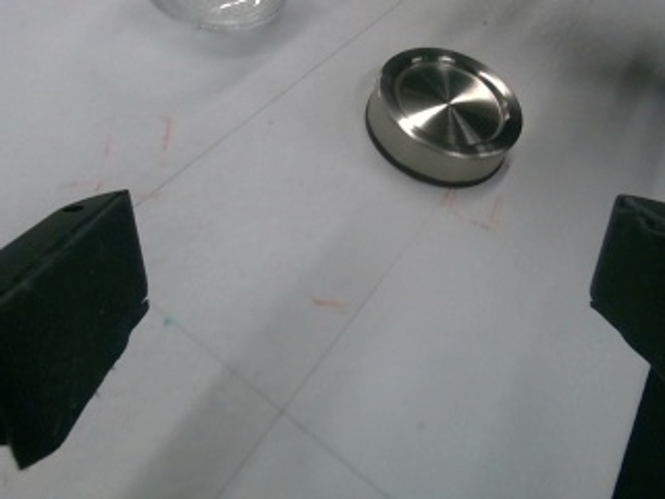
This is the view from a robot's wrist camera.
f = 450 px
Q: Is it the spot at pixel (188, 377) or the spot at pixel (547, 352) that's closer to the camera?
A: The spot at pixel (188, 377)
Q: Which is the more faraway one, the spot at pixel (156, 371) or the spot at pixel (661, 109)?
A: The spot at pixel (661, 109)
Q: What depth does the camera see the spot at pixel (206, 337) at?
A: Approx. 15.7 centimeters
